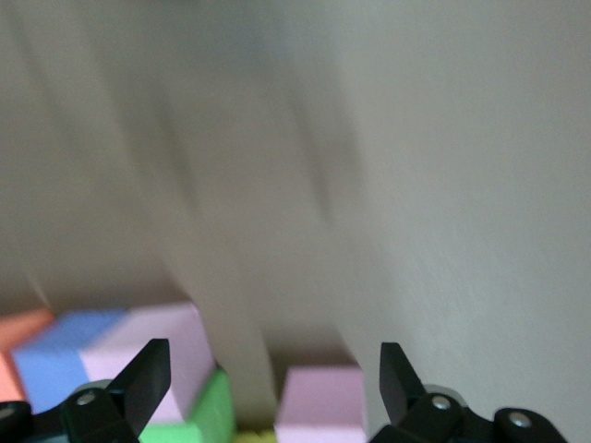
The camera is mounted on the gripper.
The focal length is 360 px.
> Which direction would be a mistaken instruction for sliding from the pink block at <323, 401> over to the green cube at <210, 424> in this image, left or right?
Right
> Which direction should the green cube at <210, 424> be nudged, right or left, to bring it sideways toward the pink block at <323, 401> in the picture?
Right
